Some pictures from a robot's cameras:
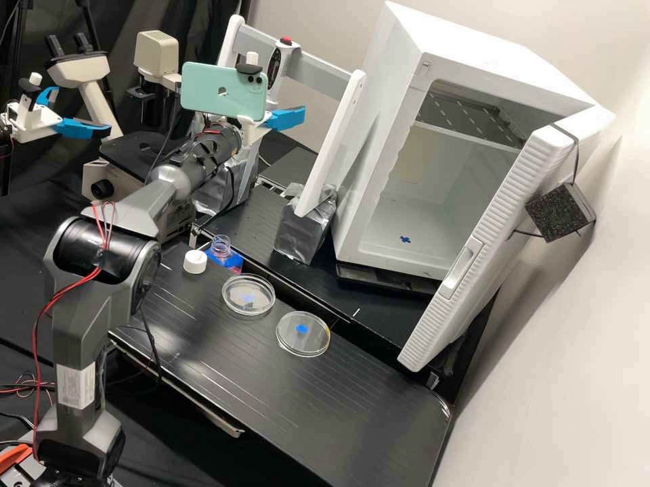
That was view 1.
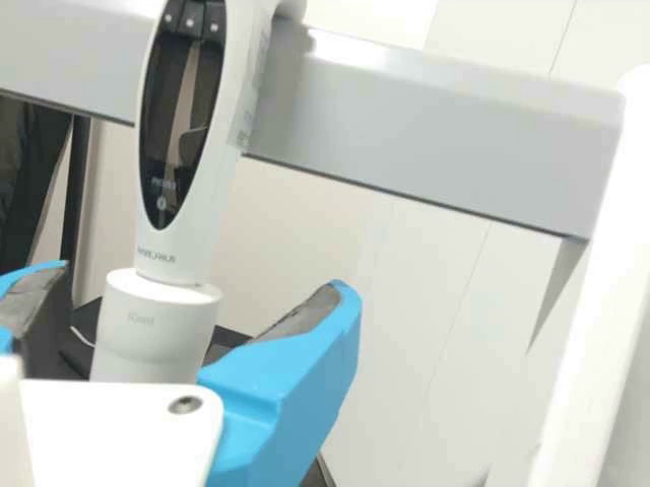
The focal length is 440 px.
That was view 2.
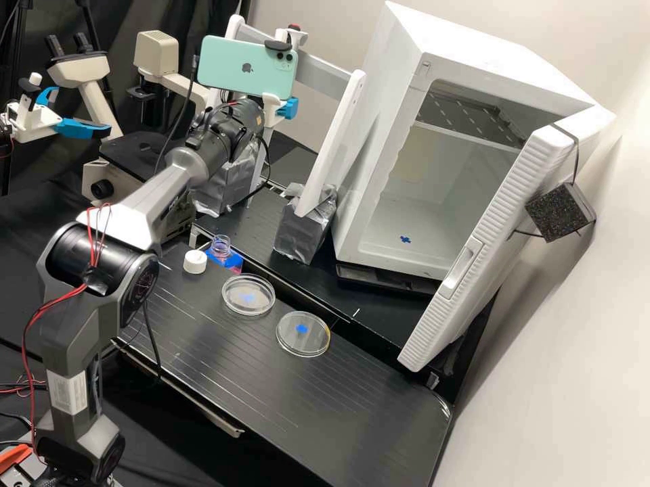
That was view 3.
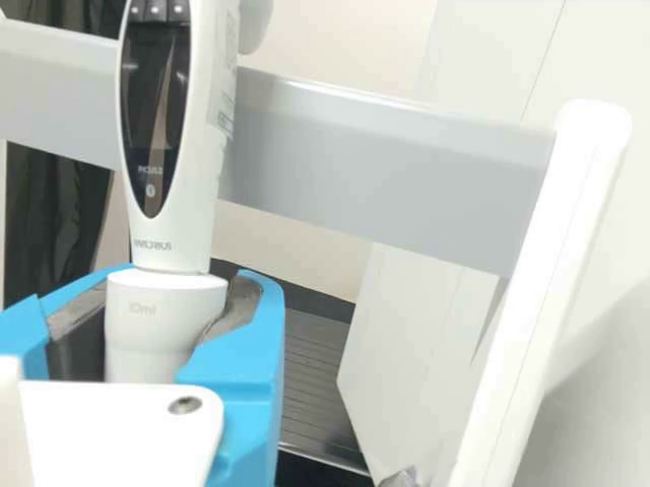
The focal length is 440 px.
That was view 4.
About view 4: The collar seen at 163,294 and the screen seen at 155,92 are 4.4 centimetres apart.
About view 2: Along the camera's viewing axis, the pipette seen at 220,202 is 14.4 centimetres out.
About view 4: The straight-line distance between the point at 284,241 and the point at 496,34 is 83.0 centimetres.
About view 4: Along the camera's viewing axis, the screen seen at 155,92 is 9.6 centimetres out.
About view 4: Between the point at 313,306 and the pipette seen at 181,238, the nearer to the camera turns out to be the pipette seen at 181,238.
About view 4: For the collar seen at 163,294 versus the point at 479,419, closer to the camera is the collar seen at 163,294.
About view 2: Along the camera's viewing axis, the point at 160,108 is 12.9 centimetres out.
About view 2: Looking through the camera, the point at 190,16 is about 12.2 centimetres away.
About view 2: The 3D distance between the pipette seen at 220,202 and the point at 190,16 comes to 5.3 centimetres.
